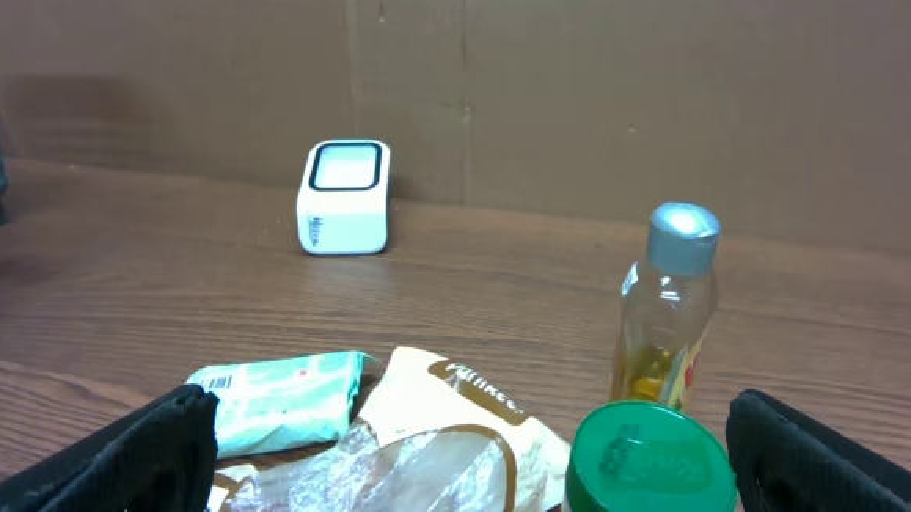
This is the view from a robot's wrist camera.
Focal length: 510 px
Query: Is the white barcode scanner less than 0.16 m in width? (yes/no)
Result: Yes.
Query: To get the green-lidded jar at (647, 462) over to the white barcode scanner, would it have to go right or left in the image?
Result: Left.
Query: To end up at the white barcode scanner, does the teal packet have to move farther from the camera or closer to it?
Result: Farther.
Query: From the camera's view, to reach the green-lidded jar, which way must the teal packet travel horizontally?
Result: Right.
